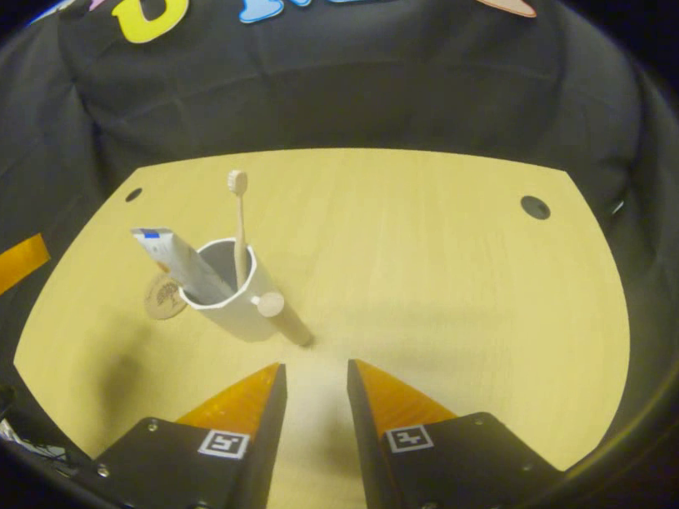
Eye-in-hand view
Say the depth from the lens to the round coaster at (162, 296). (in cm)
About 32.1 centimetres

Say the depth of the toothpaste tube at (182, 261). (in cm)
About 17.9 centimetres

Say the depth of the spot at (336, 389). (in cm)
About 22.6 centimetres

